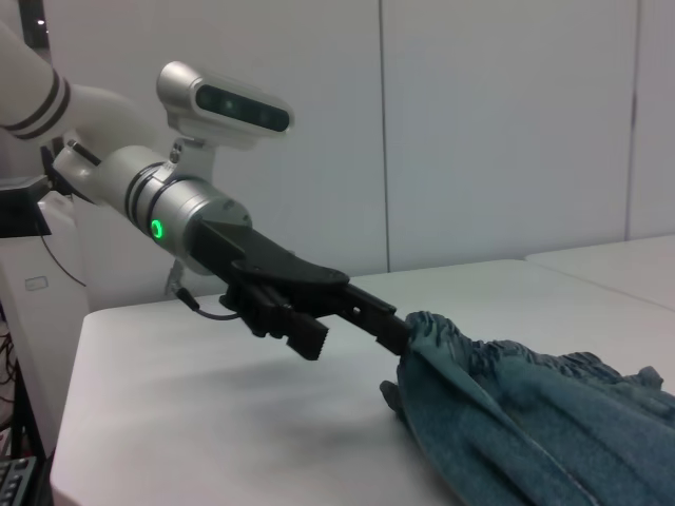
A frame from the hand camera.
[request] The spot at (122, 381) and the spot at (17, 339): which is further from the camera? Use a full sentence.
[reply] Ranking the spot at (122, 381) and the spot at (17, 339) by depth, the farther comes out as the spot at (17, 339).
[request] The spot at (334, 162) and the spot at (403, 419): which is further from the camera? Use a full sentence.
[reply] Ranking the spot at (334, 162) and the spot at (403, 419) by depth, the farther comes out as the spot at (334, 162).
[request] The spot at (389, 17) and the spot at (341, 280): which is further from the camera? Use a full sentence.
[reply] Ranking the spot at (389, 17) and the spot at (341, 280) by depth, the farther comes out as the spot at (389, 17).
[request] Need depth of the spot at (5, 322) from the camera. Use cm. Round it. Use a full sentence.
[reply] The spot at (5, 322) appears at a camera distance of 152 cm.
